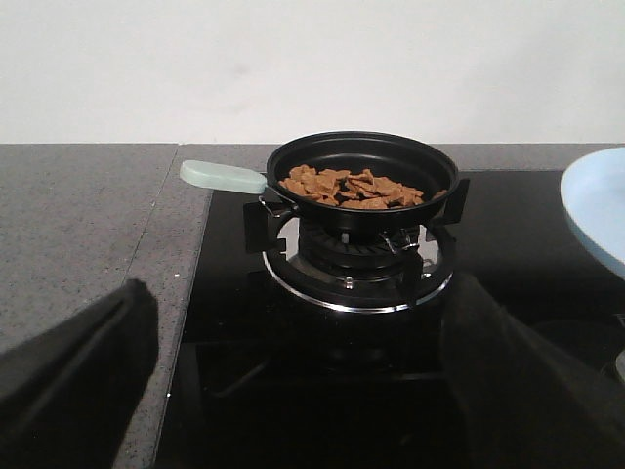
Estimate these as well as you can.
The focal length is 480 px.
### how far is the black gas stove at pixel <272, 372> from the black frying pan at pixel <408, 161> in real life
0.245 m

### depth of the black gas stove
0.331 m

